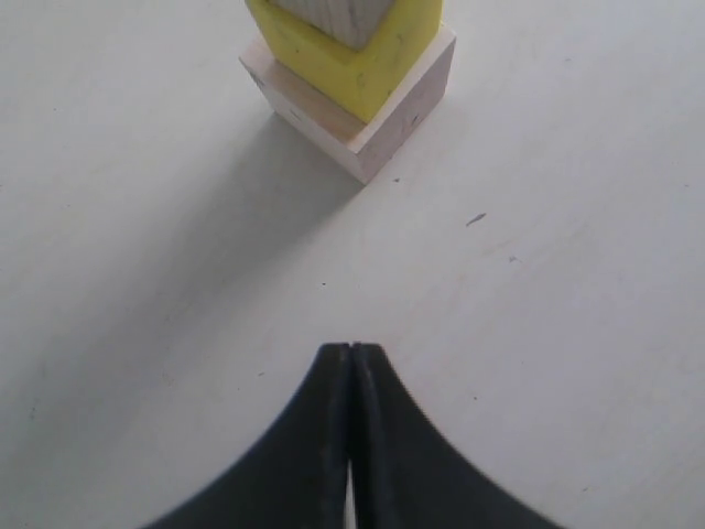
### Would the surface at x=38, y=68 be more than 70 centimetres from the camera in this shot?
No

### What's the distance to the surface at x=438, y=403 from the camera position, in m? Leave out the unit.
0.329

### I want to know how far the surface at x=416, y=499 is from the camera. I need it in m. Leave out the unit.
0.064

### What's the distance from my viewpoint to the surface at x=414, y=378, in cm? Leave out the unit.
33.2

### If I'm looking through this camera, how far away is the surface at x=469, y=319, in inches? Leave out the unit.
13.1

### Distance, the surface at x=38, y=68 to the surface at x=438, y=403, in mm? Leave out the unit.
352

